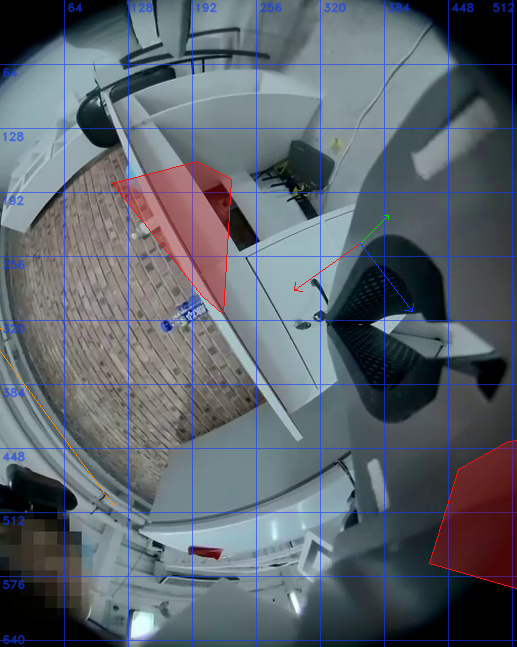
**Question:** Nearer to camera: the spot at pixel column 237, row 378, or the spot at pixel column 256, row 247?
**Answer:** spot at pixel column 256, row 247

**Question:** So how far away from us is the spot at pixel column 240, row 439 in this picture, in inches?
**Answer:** 25.0

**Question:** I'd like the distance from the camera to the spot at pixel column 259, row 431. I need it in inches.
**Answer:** 25.0

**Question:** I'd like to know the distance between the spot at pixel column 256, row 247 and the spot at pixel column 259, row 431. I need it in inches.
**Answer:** 28.9

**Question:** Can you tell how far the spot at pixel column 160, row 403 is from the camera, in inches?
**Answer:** 29.5

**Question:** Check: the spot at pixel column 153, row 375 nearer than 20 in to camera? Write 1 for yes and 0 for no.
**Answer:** 0

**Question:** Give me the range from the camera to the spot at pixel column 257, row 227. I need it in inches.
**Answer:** 25.5

